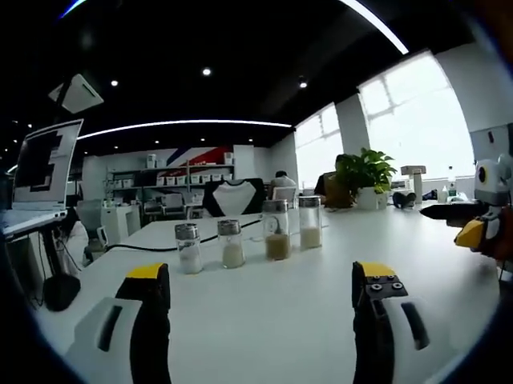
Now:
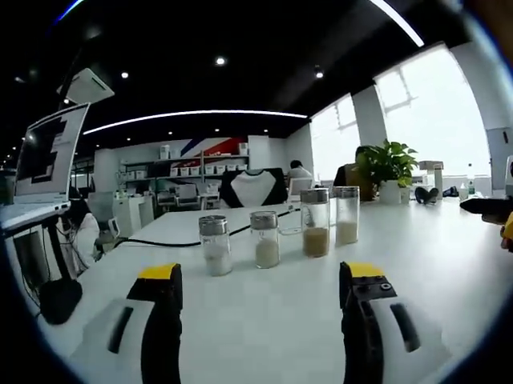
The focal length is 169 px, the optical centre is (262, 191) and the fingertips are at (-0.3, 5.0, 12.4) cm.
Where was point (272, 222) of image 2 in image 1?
[235, 229]
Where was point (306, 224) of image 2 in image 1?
[270, 231]
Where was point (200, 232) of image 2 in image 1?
[176, 237]
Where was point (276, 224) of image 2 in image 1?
[239, 231]
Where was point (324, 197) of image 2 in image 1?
[282, 207]
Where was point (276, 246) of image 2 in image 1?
[241, 249]
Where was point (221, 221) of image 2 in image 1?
[192, 228]
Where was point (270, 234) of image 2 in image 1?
[235, 239]
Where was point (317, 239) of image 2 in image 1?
[279, 244]
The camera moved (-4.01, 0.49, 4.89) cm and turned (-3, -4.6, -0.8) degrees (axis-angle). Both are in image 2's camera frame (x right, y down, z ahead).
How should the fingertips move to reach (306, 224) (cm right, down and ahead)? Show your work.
Same point in image 1: (270, 231)
Lens distortion: too large to triangulate
Depth ≈ 28.4 cm
Right of the camera ≈ 7.8 cm
Down from the camera ≈ 5.8 cm
From the fingertips = (right, down, depth) − fingertips = (7.8, 5.8, 28.4) − (-0.3, 5.0, 12.4) = (8.1, 0.8, 16.0) cm
Between the fingers? no
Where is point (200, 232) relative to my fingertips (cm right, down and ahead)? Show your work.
Same point in image 1: (176, 237)
Lens distortion: too large to triangulate
Depth ≈ 23.0 cm
Right of the camera ≈ -9.0 cm
Down from the camera ≈ 6.1 cm
From the fingertips = (right, down, depth) − fingertips = (-9.0, 6.1, 23.0) − (-0.3, 5.0, 12.4) = (-8.7, 1.1, 10.6) cm
Between the fingers? no
